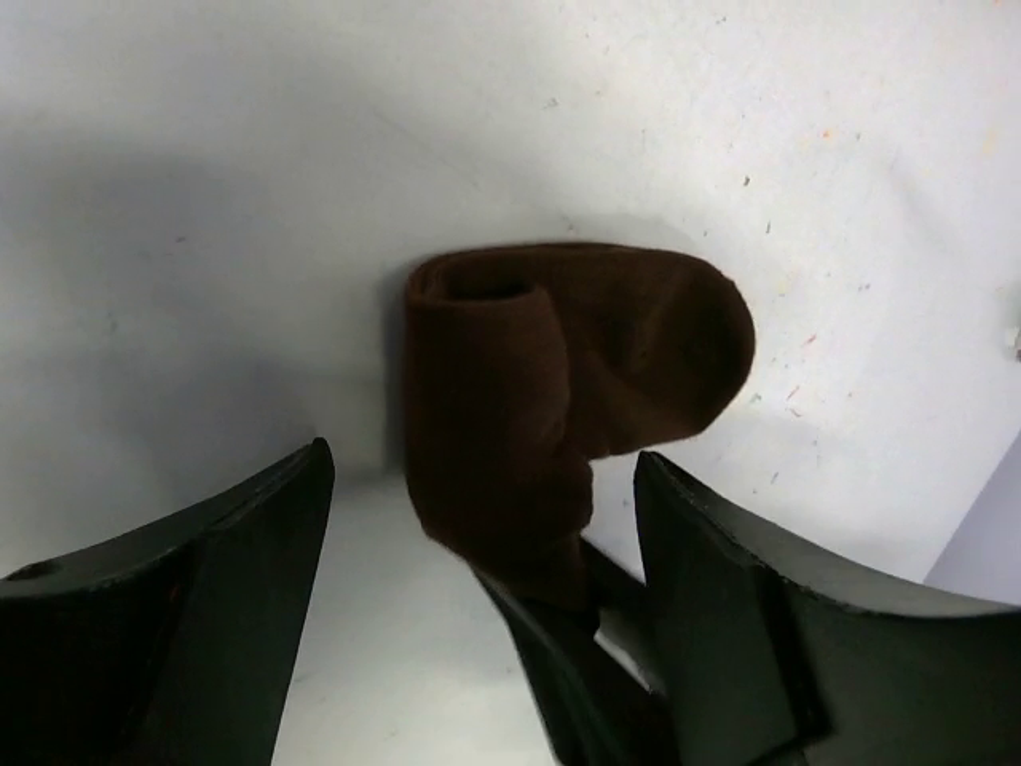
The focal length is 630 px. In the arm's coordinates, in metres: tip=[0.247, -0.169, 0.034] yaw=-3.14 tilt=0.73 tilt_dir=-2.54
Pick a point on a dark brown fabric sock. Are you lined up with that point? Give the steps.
Dark brown fabric sock: pixel (554, 358)
Going straight down, the gripper lands at: (473, 453)
Gap right in the picture ≈ 0.023 m
Gap up in the picture ≈ 0.021 m
Picture right, in the arm's axes = (cos(yaw), sin(yaw)) = (cos(-3.14), sin(-3.14)) = (-1.000, -0.002)
Picture up, in the arm's axes = (-sin(yaw), cos(yaw)) = (0.002, -1.000)
Move = gap right * picture right + gap up * picture up = 0.023 * (-1.000, -0.002) + 0.021 * (0.002, -1.000) = (-0.023, -0.021) m
New position = tip + move = (0.247, -0.169) + (-0.023, -0.021) = (0.224, -0.190) m
Length of the move = sqrt((-0.023)^2 + (-0.021)^2) = 0.031 m
Lined up (within 0.02 m)? 0.031 >= 0.02, so no
